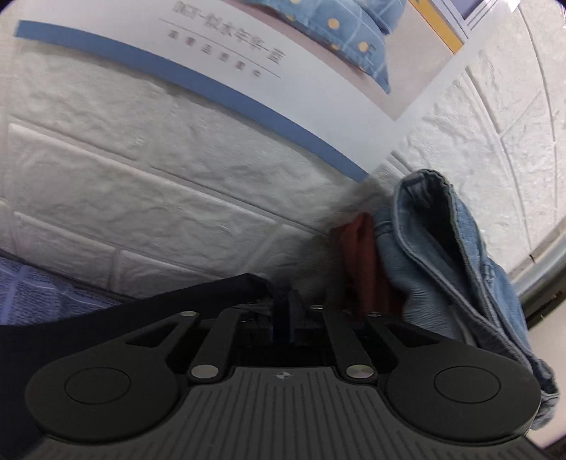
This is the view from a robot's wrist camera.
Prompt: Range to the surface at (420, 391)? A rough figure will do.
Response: 4 cm

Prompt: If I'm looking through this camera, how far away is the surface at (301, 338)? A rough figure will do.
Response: 9 cm

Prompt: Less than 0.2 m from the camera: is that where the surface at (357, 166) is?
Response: yep

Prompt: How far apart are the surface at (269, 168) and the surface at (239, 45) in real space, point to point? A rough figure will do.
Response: 6 cm

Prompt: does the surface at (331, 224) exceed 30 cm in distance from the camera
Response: nope

